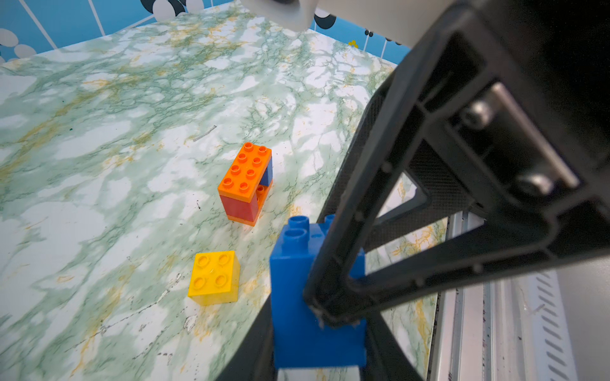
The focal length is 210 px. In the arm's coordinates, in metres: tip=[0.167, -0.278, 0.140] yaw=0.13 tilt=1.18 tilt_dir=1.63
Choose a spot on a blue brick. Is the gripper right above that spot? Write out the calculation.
Blue brick: pixel (297, 296)
Spot straight below the gripper: (315, 299)
Gap right in the image ≈ -0.010 m
Gap up in the image ≈ -0.006 m
Image right, in the arm's axes = (cos(yaw), sin(yaw)) = (cos(0.13), sin(0.13)) = (0.992, 0.130)
Image up, in the arm's axes = (-sin(yaw), cos(yaw)) = (-0.130, 0.992)
Move = gap right × image right + gap up × image up = -0.010 × (0.992, 0.130) + (-0.006) × (-0.130, 0.992) = (-0.009, -0.007) m
New position = tip + move = (0.167, -0.278) + (-0.009, -0.007) = (0.158, -0.285) m
Distance to move = √((-0.009)² + (-0.007)²) = 0.011 m
Lined up (within 0.02 m)? 0.011 < 0.02, so yes
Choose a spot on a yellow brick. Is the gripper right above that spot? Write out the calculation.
Yellow brick: pixel (215, 277)
Spot straight below the gripper: (315, 299)
Gap right in the image ≈ -0.071 m
Gap up in the image ≈ 0.035 m
Image right, in the arm's axes = (cos(yaw), sin(yaw)) = (cos(0.13), sin(0.13)) = (0.992, 0.130)
Image up, in the arm's axes = (-sin(yaw), cos(yaw)) = (-0.130, 0.992)
Move = gap right × image right + gap up × image up = -0.071 × (0.992, 0.130) + 0.035 × (-0.130, 0.992) = (-0.075, 0.025) m
New position = tip + move = (0.167, -0.278) + (-0.075, 0.025) = (0.092, -0.253) m
Distance to move = √((-0.075)² + 0.025²) = 0.079 m
Lined up (within 0.02 m)? 0.079 ≥ 0.02, so no
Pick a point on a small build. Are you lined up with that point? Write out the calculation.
Small build: pixel (246, 184)
Spot straight below the gripper: (315, 299)
Gap right in the image ≈ -0.057 m
Gap up in the image ≈ 0.108 m
Image right, in the arm's axes = (cos(yaw), sin(yaw)) = (cos(0.13), sin(0.13)) = (0.992, 0.130)
Image up, in the arm's axes = (-sin(yaw), cos(yaw)) = (-0.130, 0.992)
Move = gap right × image right + gap up × image up = -0.057 × (0.992, 0.130) + 0.108 × (-0.130, 0.992) = (-0.071, 0.100) m
New position = tip + move = (0.167, -0.278) + (-0.071, 0.100) = (0.096, -0.178) m
Distance to move = √((-0.071)² + 0.100²) = 0.123 m
Lined up (within 0.02 m)? 0.123 ≥ 0.02, so no
